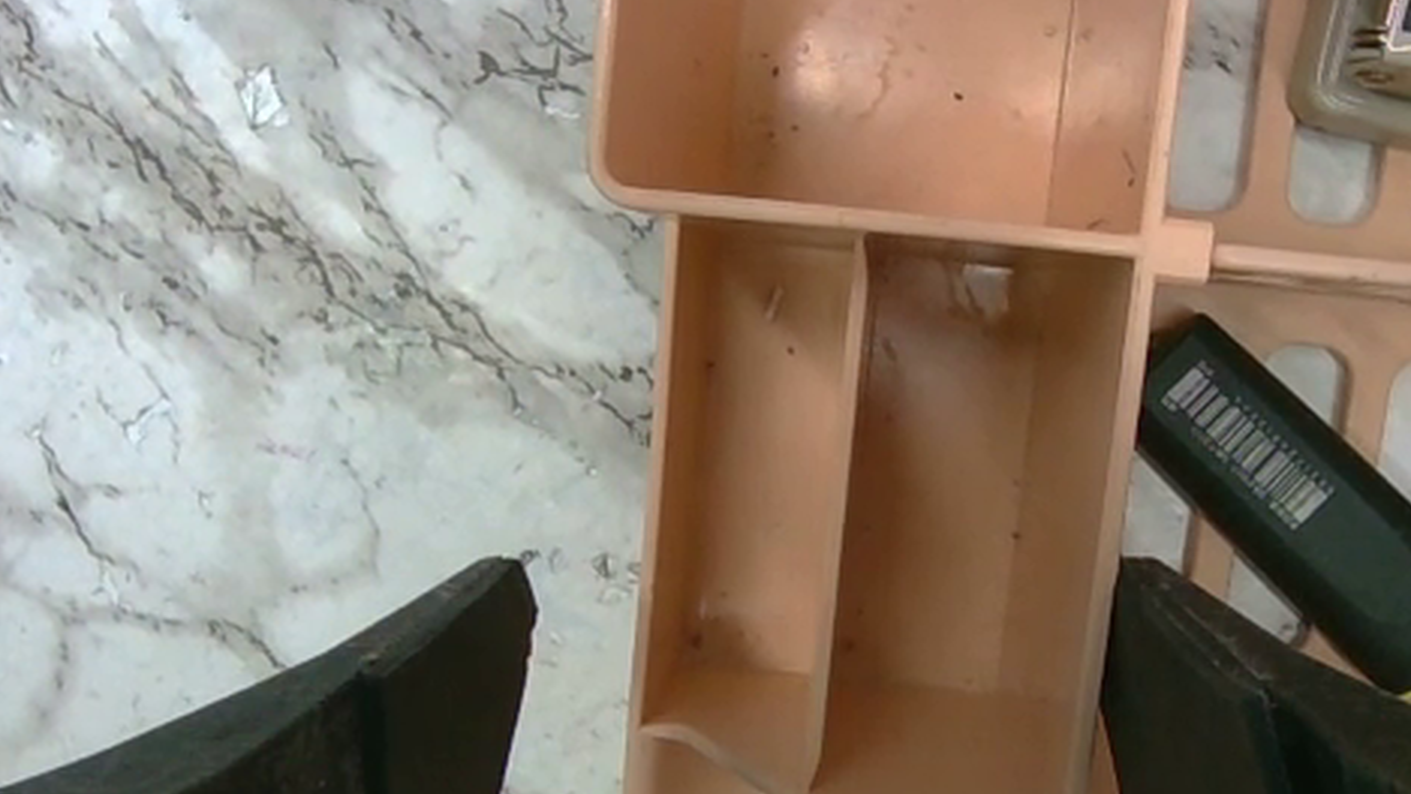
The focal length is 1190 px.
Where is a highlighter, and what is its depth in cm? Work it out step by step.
Pixel: (1228, 434)
Edge pixels: (1293, 603), (1398, 492)
Span in pixels = √((1398 - 1293)² + (603 - 492)²) = 153 px
Real span ≈ 2.6 cm
Distance = focal length × real span / span in pixels = 1190 × 2.6 / 153 = 20.2 cm
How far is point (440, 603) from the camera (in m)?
0.12
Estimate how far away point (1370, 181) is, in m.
0.21
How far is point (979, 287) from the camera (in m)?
0.21
